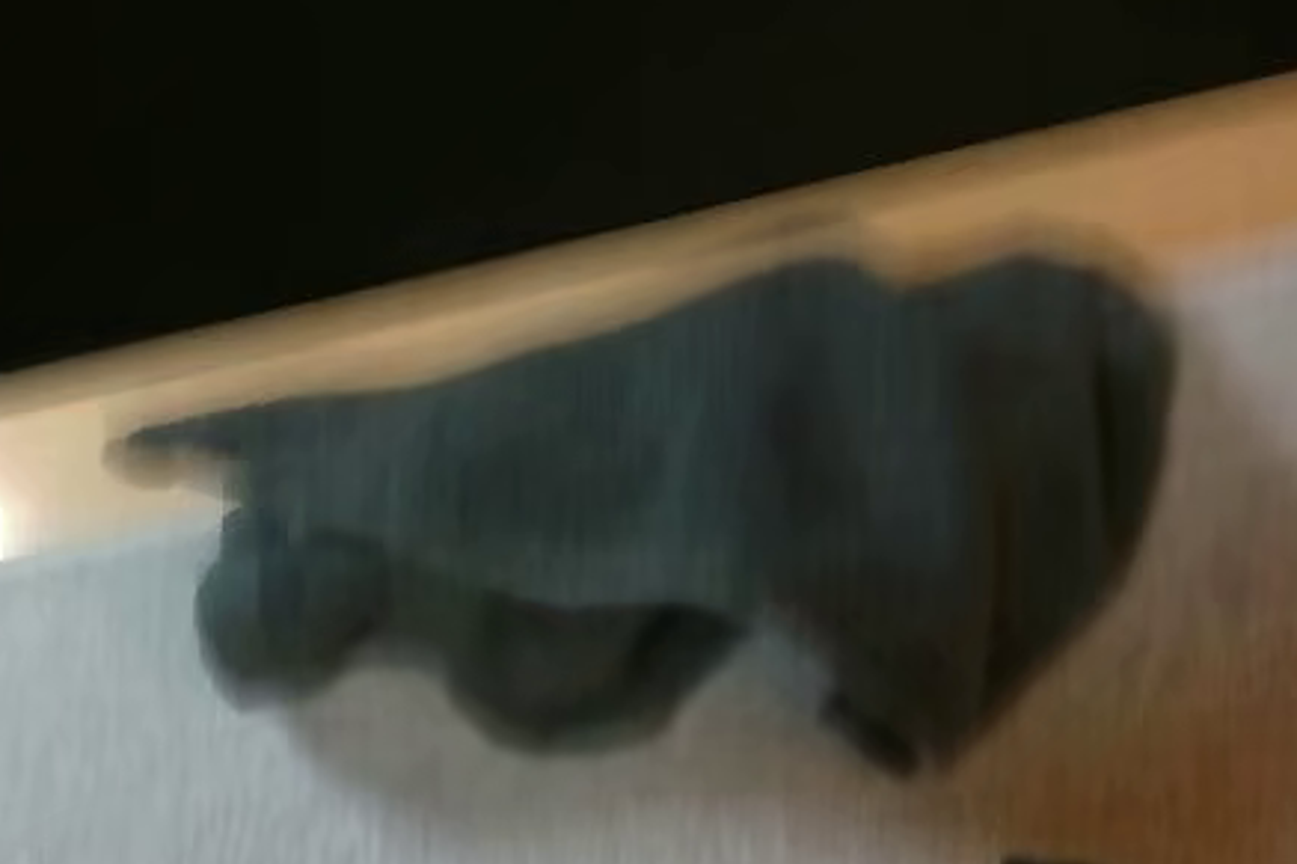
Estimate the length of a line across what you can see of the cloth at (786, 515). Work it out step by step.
True span ≈ 20.4 cm
Edges: (228, 523), (1145, 511)
Span in pixels = √((1145 - 228)² + (523 - 511)²) = 917 px
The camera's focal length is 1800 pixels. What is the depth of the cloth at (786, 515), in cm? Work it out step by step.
Depth = focal length × true span / span in pixels = 1800 × 20.4 / 917 = 40.0 cm
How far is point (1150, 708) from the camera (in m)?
0.39
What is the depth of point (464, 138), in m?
0.52
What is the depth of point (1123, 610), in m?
0.41
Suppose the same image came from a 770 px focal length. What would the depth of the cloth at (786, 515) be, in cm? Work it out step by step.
Depth = focal length × true span / span in pixels = 770 × 20.4 / 917 = 17.1 cm
